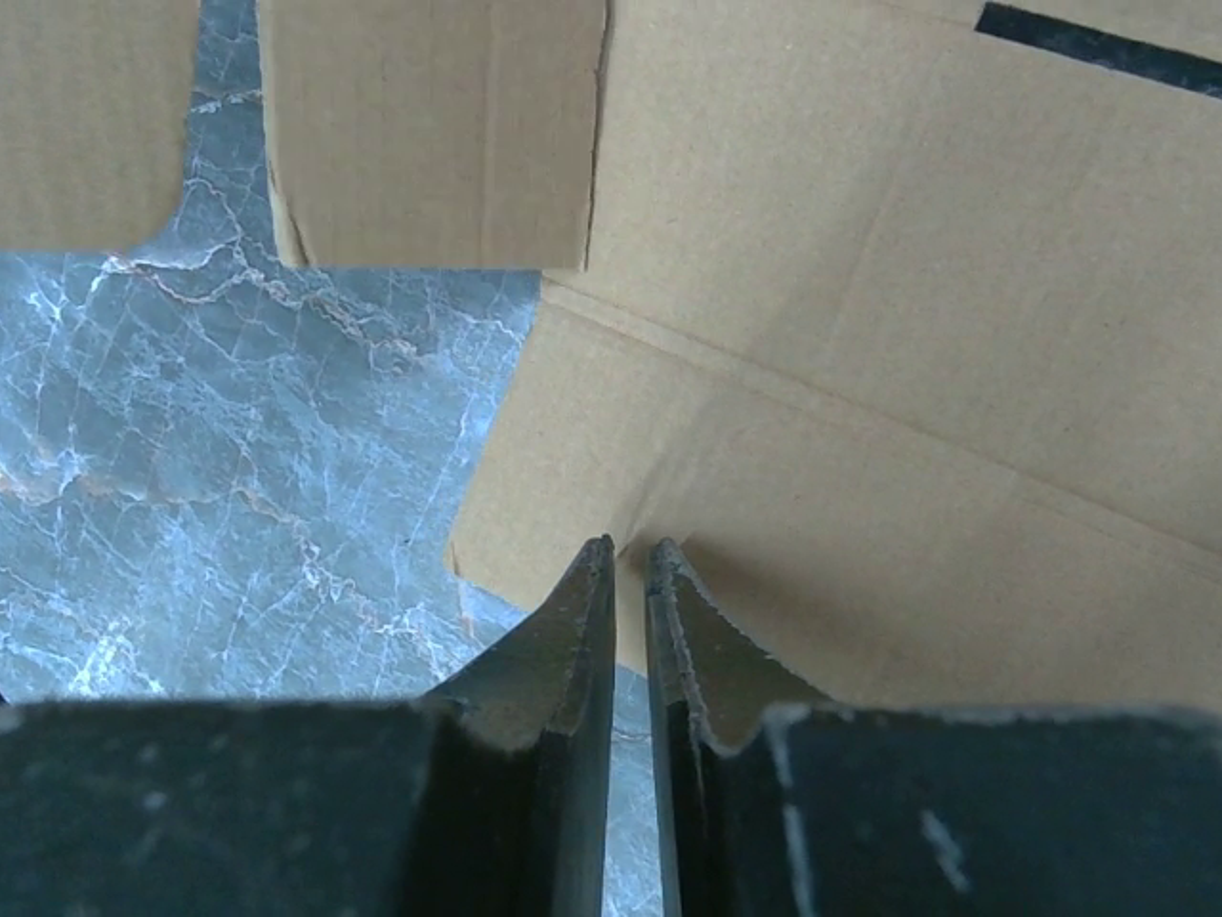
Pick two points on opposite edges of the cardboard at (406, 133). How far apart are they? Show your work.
True span ≈ 5.6 cm
Opposite edges: (268, 133), (594, 133)
Span in pixels = 594 - 268 = 326 px
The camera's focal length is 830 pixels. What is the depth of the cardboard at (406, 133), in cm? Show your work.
Depth = focal length × true span / span in pixels = 830 × 5.6 / 326 = 14.3 cm
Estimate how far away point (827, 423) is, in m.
0.144
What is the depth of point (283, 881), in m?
0.030
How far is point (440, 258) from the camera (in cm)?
14.6
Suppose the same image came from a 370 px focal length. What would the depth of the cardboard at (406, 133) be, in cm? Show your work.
Depth = focal length × true span / span in pixels = 370 × 5.6 / 326 = 6.4 cm
